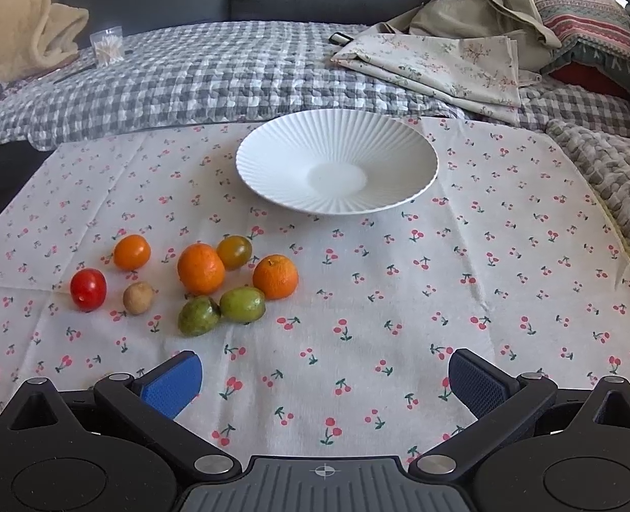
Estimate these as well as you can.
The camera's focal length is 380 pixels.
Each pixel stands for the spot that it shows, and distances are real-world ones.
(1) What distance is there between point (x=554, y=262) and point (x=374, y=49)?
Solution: 47.1 cm
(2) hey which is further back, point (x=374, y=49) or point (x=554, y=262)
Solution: point (x=374, y=49)
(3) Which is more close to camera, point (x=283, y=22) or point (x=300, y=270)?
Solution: point (x=300, y=270)
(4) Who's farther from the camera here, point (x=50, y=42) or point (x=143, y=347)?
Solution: point (x=50, y=42)
